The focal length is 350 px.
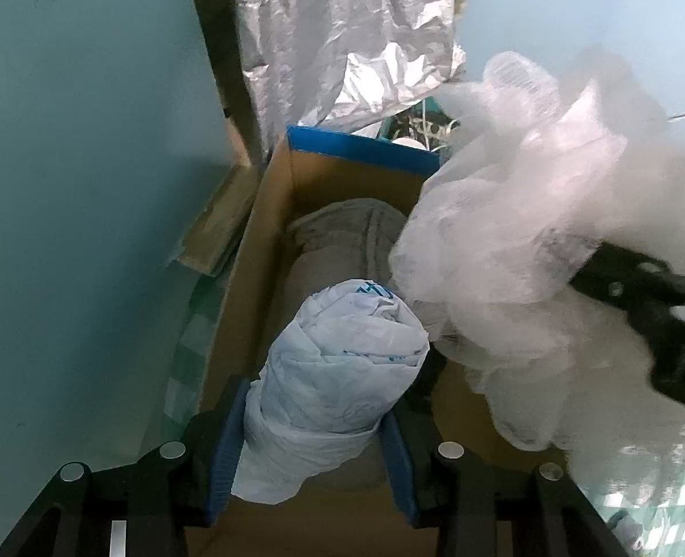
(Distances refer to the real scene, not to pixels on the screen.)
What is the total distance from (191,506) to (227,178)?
0.281 metres

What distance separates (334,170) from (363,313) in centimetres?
18.6

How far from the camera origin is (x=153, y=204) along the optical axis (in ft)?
0.668

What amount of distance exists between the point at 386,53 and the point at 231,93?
240 mm

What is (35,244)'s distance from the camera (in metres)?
0.117

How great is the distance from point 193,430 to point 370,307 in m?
0.059

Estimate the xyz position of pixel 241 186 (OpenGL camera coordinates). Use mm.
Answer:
(-87, 81, -290)

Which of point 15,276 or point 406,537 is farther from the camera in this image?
point 406,537

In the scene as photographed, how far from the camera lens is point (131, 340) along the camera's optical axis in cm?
22.7

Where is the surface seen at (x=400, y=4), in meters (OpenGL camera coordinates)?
(0.076, 0.316, -0.309)

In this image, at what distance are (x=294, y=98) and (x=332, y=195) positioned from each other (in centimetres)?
9.7

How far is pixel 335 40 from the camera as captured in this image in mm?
279

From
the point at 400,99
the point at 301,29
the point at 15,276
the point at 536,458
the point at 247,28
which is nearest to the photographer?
the point at 15,276

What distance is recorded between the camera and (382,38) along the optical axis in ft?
1.144

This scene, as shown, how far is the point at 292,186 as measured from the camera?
0.847 ft

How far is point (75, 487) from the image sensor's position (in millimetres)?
49

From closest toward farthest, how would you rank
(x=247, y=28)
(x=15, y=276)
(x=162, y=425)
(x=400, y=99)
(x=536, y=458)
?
(x=15, y=276), (x=247, y=28), (x=536, y=458), (x=162, y=425), (x=400, y=99)

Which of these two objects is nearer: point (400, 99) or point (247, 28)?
point (247, 28)

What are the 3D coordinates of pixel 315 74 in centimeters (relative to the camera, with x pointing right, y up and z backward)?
(-2.1, 19.1, -28.7)

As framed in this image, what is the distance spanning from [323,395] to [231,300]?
115 mm

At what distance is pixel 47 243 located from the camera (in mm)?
125

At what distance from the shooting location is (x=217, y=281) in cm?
29.2

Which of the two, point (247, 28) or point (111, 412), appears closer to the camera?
point (247, 28)
